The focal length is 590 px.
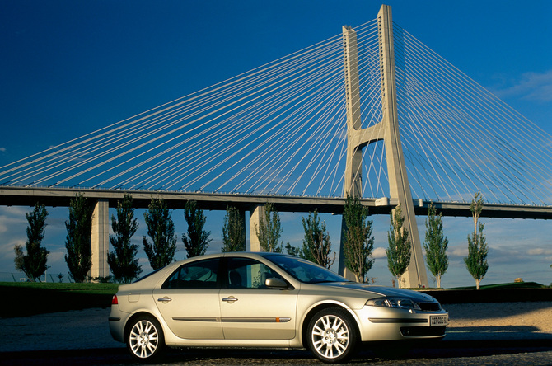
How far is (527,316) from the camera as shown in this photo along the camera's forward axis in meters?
16.5

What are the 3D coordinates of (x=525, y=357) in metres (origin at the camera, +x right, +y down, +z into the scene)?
(3.06, 2.14, 7.19)

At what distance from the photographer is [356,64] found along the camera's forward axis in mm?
50625

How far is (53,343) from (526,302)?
17.5 metres

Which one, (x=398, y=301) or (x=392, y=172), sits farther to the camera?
(x=392, y=172)

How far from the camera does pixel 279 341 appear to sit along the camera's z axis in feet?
23.9

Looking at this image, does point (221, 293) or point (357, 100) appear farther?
point (357, 100)

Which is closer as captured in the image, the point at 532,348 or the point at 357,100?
the point at 532,348

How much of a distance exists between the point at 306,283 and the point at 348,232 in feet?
128

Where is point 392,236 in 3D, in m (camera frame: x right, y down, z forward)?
(8.89, 4.11, 44.72)

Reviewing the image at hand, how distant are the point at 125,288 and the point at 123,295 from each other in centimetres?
16

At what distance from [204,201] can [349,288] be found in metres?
47.4

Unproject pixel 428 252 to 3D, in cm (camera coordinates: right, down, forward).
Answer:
(1138, 521, 4391)

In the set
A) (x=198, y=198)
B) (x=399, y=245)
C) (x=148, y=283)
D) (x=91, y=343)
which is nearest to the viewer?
(x=148, y=283)

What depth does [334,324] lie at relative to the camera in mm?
7066

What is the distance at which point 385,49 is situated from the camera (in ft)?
158

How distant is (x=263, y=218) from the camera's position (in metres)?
55.8

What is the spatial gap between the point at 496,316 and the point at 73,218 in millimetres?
36361

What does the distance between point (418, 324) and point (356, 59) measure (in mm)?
45749

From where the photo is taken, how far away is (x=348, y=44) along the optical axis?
50.8 metres

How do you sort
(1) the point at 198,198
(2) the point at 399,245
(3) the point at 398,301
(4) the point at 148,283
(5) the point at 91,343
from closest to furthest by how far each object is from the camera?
(3) the point at 398,301
(4) the point at 148,283
(5) the point at 91,343
(2) the point at 399,245
(1) the point at 198,198

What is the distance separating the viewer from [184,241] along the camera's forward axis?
4725 cm

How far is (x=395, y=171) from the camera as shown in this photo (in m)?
48.6
